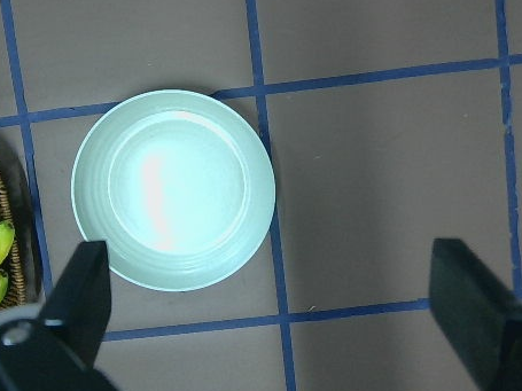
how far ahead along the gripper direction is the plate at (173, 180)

~35.7 centimetres.

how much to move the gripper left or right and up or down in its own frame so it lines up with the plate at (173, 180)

Left by 7.6 centimetres, down by 9.6 centimetres.

